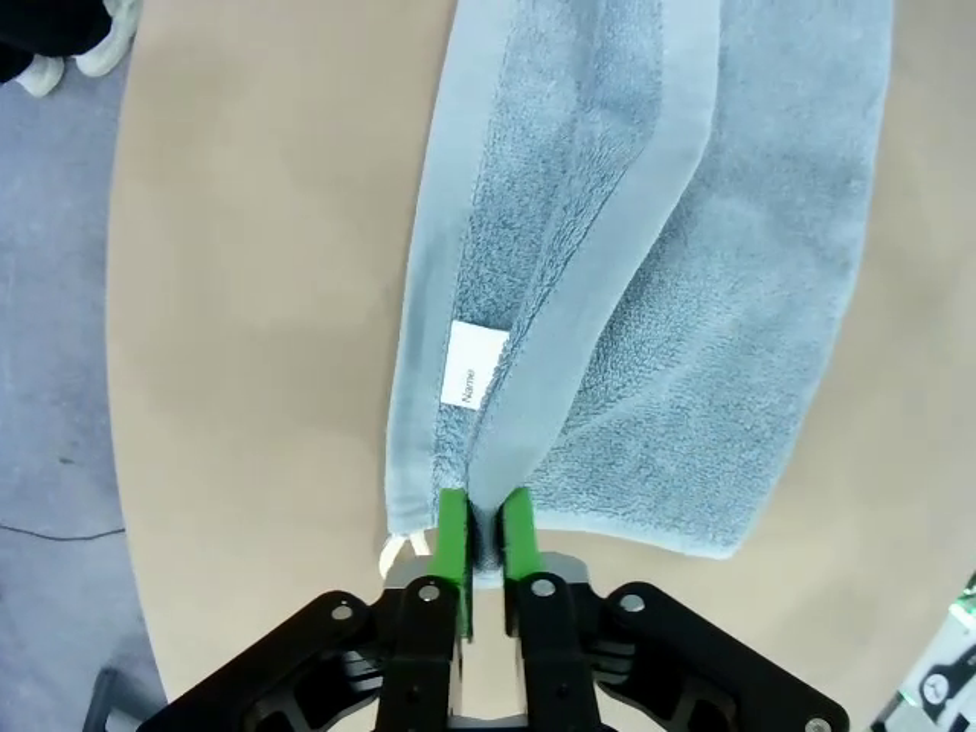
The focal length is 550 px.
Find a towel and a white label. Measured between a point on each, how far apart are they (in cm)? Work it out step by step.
Towel: pixel (687, 305), depth ≈ 20.0 cm
White label: pixel (475, 368), depth ≈ 20.2 cm
Offset across the image ≈ 8.4 cm
Depth offset = 20.2 - 20.0 = 0.2 cm
Straight-line distance = sqrt(offset across the image^2 + depth offset^2) = sqrt(8.4^2 + 0.2^2) = 8.4 cm
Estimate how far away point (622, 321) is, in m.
0.20
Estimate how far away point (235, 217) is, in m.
0.18
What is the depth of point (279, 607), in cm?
23.2
